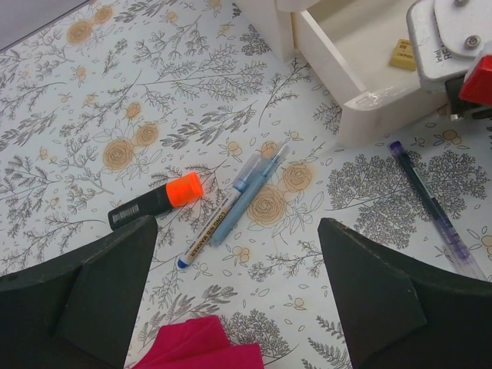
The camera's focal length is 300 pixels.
the orange-capped marker at (181, 191) how wide
Measure in cm. Just the number. 2.5
Before I go further, how long is the orange-capped marker at (181, 191) in cm? Just the number. 10.6
How far apart, point to point, are the orange-capped marker at (181, 191) and the white pen at (241, 184) in cm? Just the number. 6.0
